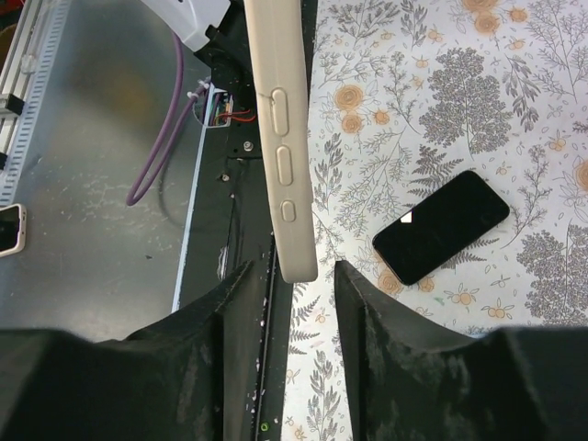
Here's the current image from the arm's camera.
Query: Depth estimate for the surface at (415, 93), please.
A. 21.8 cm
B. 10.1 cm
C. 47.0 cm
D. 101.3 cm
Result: C
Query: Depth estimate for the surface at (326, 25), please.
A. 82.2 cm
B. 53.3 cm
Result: B
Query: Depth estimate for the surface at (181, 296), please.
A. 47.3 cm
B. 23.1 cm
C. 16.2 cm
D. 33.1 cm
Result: A
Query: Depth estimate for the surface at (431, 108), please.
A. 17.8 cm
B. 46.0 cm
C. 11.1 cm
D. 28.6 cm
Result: B
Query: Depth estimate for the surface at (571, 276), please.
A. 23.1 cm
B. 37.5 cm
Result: B
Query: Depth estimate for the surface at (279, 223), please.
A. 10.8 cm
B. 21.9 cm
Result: A
